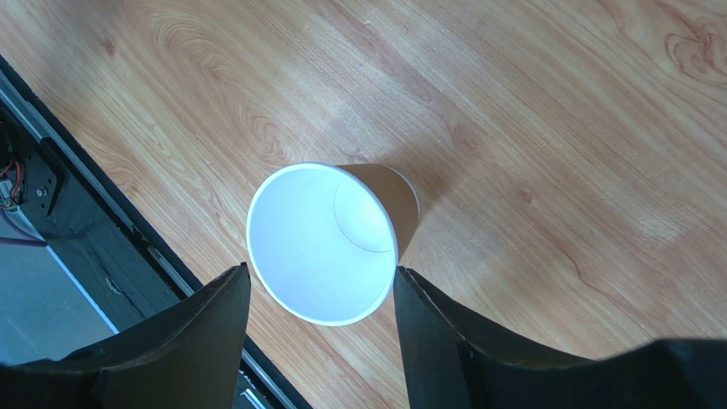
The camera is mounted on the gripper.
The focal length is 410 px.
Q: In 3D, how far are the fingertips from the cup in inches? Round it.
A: 6
